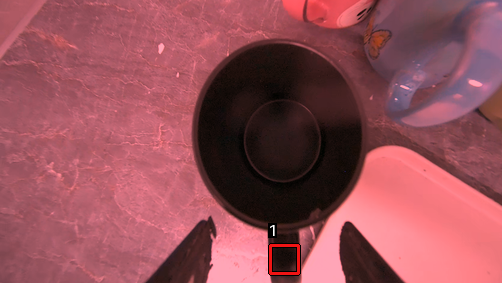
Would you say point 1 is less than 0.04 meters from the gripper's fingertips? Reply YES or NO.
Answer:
YES
